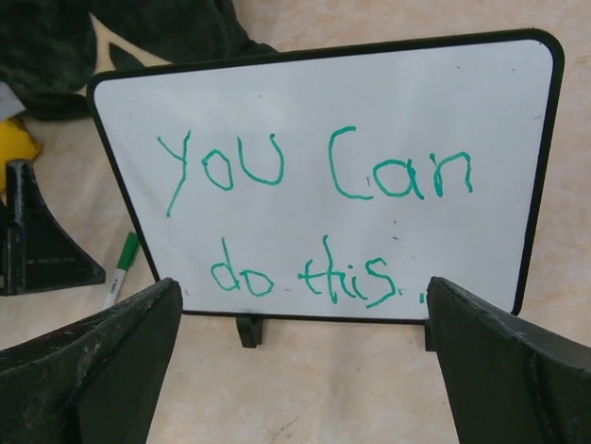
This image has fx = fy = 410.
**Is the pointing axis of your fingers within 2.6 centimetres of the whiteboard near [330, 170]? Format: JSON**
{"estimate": false}

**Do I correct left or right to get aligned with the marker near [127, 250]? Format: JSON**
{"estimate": "left"}

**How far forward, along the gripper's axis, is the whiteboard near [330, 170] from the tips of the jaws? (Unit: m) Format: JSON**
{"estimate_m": 0.127}

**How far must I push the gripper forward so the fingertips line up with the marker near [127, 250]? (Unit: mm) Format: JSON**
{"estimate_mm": 180}

